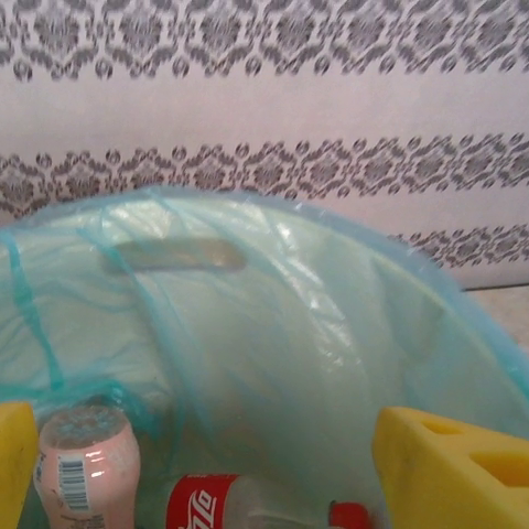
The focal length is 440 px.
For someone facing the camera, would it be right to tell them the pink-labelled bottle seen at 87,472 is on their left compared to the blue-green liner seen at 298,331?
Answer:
no
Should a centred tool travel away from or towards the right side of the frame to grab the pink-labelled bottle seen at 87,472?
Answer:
away from
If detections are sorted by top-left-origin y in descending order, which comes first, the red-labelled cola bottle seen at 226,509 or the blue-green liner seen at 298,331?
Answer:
the red-labelled cola bottle
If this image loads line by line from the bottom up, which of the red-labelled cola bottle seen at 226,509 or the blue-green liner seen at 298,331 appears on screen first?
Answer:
the red-labelled cola bottle
